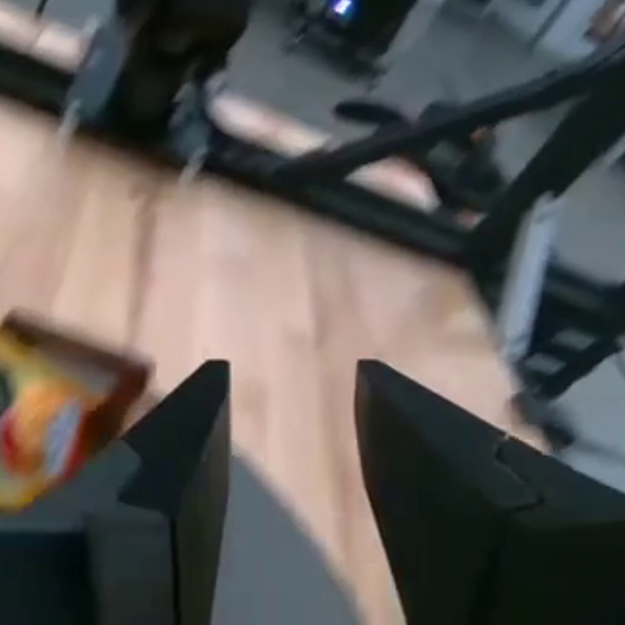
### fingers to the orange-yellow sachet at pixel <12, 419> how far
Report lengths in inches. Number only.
7

